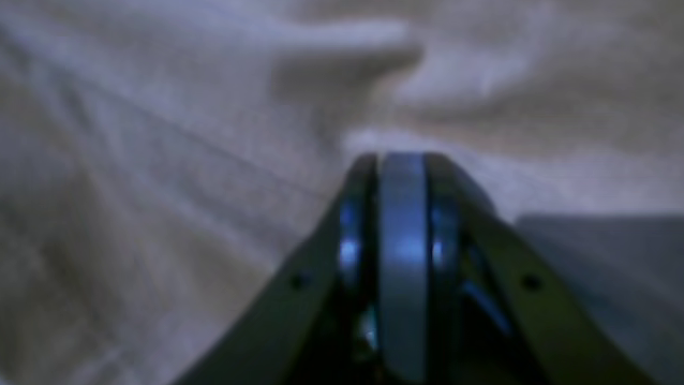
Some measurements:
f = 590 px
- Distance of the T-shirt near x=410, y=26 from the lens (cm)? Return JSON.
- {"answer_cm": 11.1}
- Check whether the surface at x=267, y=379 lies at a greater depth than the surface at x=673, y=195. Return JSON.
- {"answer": false}
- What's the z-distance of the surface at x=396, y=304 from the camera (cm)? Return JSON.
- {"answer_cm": 8.9}
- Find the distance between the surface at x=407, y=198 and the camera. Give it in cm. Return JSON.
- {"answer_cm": 9.3}
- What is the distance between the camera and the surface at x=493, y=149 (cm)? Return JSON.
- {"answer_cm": 11.0}
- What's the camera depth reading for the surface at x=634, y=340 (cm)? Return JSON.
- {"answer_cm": 10.4}
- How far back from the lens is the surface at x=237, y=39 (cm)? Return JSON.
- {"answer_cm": 12.1}
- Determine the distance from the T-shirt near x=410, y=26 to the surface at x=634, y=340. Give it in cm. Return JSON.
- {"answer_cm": 7.3}
